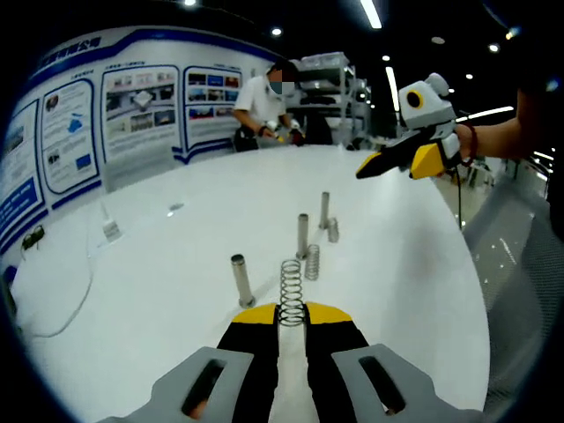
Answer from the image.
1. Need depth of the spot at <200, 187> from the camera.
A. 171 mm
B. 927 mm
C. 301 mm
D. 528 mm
D.
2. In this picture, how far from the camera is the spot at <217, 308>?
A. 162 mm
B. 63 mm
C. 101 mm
A.
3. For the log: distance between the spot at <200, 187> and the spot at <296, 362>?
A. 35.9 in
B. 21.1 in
B.
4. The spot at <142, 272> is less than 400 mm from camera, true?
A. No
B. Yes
B.
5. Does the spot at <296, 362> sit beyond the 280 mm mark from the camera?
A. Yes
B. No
B.
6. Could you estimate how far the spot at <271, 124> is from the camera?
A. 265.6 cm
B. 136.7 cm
B.
